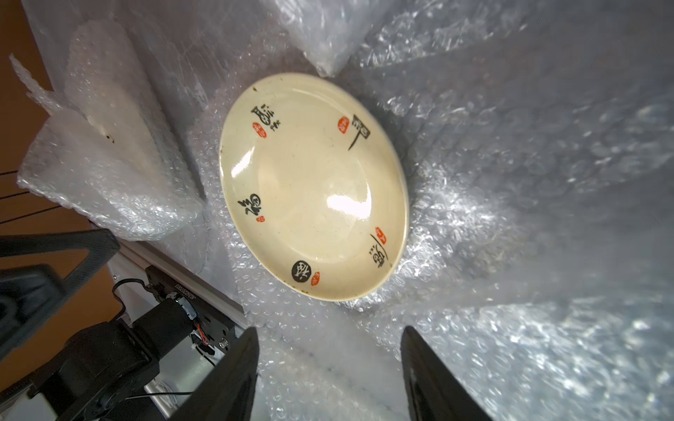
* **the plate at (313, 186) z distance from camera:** 7.0 inches.
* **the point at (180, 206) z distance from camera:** 9.1 inches.
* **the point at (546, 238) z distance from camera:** 4.8 inches.
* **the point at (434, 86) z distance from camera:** 4.8 inches.
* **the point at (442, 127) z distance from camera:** 5.0 inches.
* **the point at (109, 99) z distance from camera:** 9.0 inches.
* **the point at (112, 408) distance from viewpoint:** 10.7 inches.
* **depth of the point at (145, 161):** 8.9 inches.
